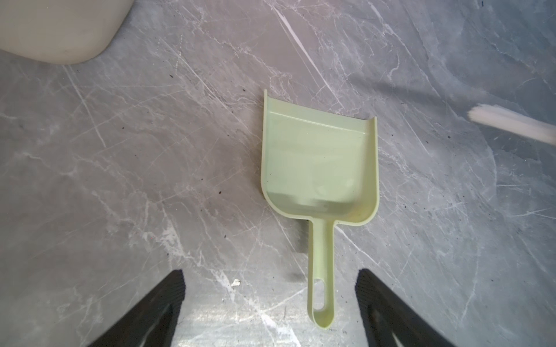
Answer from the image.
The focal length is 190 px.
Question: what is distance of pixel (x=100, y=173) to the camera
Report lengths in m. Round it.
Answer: 0.16

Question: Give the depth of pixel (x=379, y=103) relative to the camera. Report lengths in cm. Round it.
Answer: 24

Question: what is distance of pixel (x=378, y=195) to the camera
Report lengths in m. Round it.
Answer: 0.20

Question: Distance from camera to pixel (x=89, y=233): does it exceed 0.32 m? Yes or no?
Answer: No

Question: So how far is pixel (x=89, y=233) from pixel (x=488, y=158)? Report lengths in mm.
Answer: 463

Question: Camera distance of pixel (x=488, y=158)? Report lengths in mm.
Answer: 268

